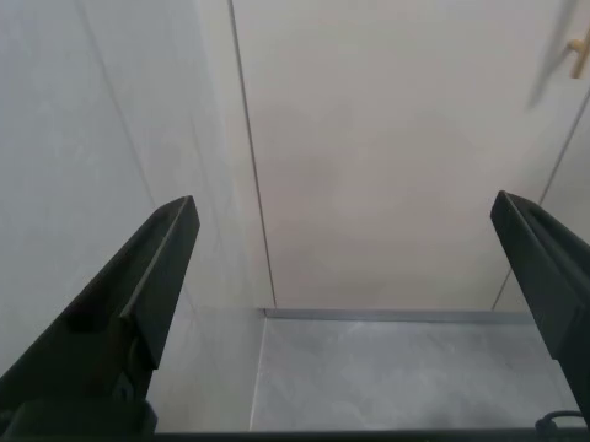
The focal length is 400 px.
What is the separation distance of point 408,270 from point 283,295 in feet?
0.765

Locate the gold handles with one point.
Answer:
[584, 48]

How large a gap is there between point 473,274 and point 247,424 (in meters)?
0.471

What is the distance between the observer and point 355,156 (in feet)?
1.771

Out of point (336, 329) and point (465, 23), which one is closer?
point (465, 23)

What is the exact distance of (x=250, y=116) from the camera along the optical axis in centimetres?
50.5

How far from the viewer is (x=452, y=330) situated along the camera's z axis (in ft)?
2.640

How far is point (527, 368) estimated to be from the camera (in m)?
0.742

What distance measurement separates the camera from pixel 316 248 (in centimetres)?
65.6

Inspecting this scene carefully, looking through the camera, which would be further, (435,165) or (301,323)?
(301,323)

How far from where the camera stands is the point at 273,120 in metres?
0.504

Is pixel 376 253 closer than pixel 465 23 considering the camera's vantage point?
No

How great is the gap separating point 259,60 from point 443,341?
0.635 meters

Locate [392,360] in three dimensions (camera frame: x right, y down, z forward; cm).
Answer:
(19.1, 27.2, 77.0)

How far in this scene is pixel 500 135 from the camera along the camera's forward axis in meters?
0.498

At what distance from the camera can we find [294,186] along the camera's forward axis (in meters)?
0.571

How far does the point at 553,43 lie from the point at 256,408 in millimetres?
711

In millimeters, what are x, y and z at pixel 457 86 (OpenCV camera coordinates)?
(192, -158, 463)
